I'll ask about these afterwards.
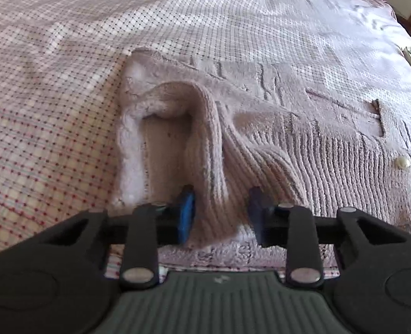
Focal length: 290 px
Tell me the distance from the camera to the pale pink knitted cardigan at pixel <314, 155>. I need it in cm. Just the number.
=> 19.7
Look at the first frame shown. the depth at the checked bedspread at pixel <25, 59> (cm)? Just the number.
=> 21.4
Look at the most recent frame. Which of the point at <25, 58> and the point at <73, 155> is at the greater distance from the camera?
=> point at <25, 58>
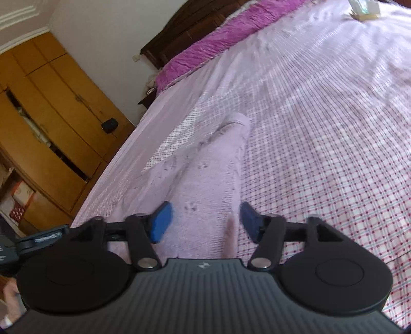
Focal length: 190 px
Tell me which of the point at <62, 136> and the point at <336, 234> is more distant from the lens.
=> point at <62, 136>
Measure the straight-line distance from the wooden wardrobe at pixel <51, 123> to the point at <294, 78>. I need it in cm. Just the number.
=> 229.0
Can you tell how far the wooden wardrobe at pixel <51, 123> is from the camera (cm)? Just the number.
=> 159.4
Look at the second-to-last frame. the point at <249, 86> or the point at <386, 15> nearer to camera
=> point at <249, 86>
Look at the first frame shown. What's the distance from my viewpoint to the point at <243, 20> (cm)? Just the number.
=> 40.2
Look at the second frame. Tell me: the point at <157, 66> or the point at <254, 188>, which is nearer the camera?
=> point at <254, 188>
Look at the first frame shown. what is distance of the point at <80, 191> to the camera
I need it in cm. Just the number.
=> 16.2
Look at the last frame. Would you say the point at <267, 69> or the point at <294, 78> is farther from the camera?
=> point at <267, 69>
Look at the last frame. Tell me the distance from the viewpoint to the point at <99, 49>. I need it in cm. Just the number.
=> 191.3
